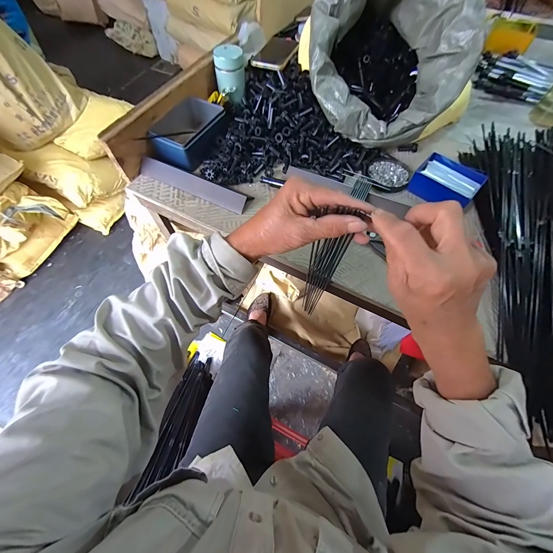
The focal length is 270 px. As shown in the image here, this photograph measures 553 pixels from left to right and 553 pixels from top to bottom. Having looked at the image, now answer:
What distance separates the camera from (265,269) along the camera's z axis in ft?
3.676

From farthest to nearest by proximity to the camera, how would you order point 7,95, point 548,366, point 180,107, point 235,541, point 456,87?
1. point 7,95
2. point 180,107
3. point 456,87
4. point 548,366
5. point 235,541

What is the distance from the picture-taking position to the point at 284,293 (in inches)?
44.36

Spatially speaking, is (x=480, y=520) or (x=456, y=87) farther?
(x=456, y=87)

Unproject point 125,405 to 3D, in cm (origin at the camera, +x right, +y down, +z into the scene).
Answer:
(-14.9, 12.6, 26.3)

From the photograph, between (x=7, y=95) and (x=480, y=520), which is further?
(x=7, y=95)

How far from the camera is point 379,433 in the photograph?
0.532m

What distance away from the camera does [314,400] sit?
1.095 m

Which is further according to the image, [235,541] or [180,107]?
[180,107]

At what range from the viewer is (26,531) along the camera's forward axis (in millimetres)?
159

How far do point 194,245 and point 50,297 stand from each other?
1558 mm

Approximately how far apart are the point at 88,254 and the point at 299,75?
55.12 inches

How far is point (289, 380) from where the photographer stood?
44.10 inches

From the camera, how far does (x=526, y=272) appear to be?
1.361ft

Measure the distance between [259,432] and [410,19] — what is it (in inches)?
34.60

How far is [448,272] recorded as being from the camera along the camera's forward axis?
0.595 feet

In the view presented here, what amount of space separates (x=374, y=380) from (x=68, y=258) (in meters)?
1.702

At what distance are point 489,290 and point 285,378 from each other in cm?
85.7

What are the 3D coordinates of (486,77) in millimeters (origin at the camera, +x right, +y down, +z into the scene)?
(562, -533, 718)

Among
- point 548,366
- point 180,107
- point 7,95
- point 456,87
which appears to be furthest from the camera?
point 7,95

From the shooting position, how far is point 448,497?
0.810ft

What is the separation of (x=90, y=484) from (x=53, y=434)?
45mm

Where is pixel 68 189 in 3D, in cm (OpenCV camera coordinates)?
(-111.0, -46.4, 143.2)
